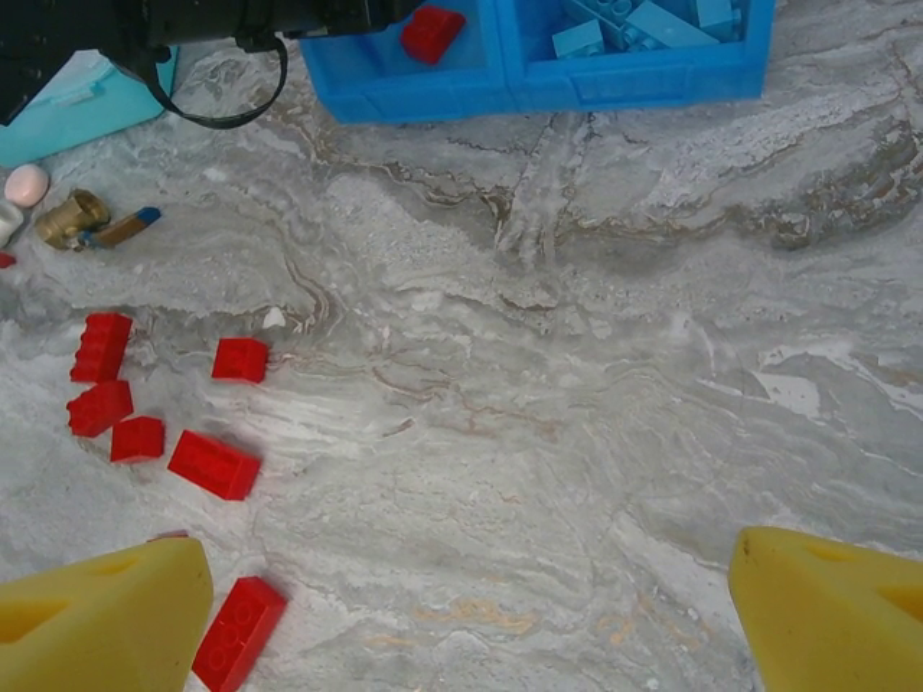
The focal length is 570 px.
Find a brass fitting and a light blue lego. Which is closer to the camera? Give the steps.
Brass fitting: at (84, 212), depth ≈ 53.8 cm
Light blue lego: at (581, 42), depth ≈ 38.0 cm
Comparison: 38.0 < 53.8
Closer to the camera: light blue lego
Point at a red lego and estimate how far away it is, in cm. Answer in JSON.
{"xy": [235, 640], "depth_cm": 35.3}
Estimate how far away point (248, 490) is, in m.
0.41
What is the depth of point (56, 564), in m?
0.46
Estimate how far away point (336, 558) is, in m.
0.37
